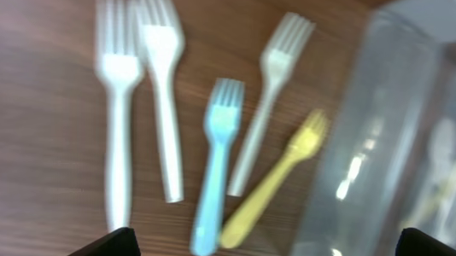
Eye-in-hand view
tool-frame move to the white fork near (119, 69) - Left: 11.0 cm, up: 3.2 cm, forward: 13.3 cm
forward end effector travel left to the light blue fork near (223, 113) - 15.1 cm
